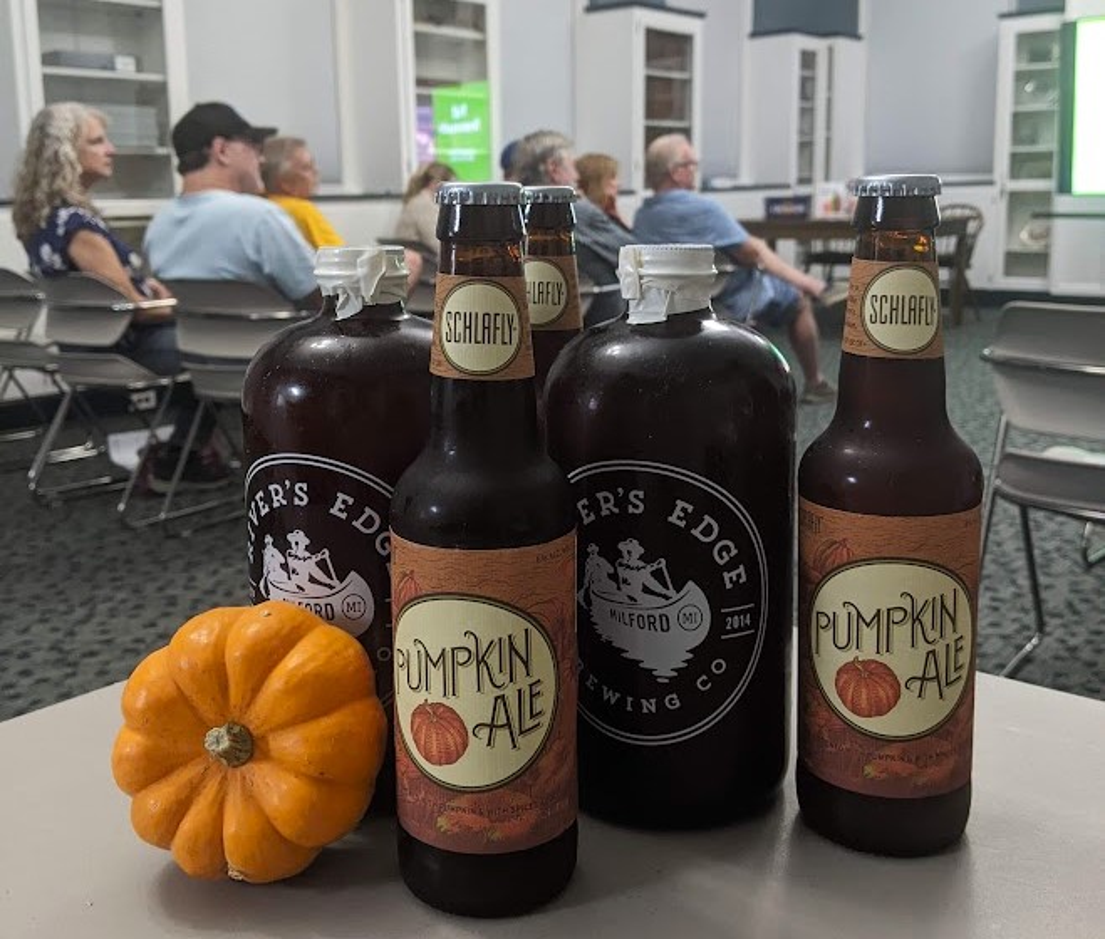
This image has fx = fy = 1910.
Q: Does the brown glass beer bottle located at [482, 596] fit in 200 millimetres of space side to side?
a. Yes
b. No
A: a. Yes
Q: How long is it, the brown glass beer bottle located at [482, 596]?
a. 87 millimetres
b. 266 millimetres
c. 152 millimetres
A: b. 266 millimetres
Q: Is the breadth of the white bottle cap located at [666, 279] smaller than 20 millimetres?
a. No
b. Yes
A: a. No
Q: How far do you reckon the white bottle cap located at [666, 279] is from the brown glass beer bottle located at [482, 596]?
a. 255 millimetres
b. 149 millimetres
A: b. 149 millimetres
